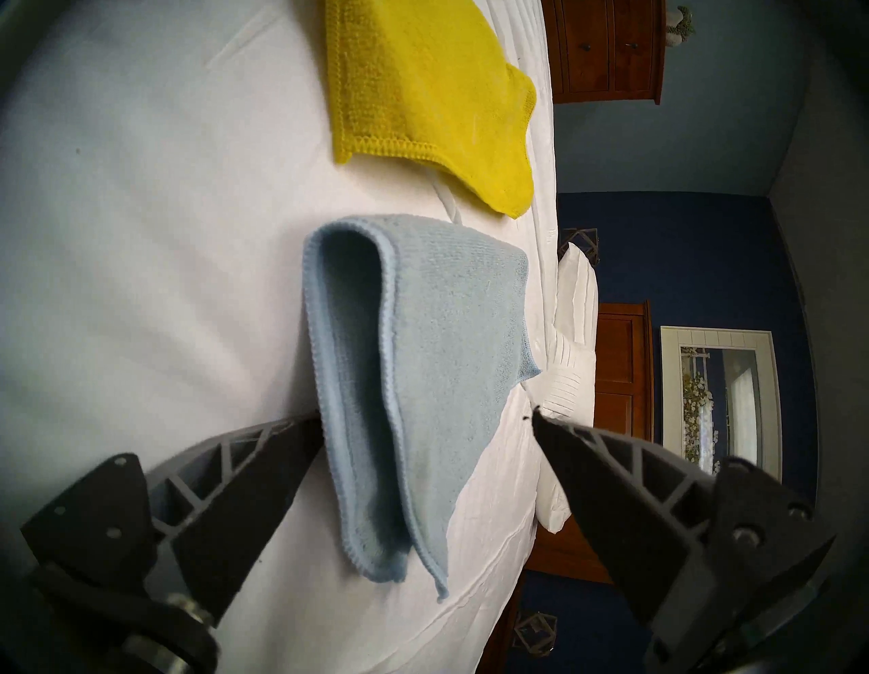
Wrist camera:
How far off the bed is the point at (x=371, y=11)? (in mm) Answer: It's 15 millimetres up.
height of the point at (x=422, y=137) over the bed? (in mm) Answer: It's 22 millimetres up.
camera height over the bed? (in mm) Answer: The camera is at 69 millimetres.
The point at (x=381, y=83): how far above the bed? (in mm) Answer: Its height is 16 millimetres.
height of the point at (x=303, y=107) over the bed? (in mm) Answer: It's 0 millimetres up.
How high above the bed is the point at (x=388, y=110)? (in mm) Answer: Its height is 16 millimetres.
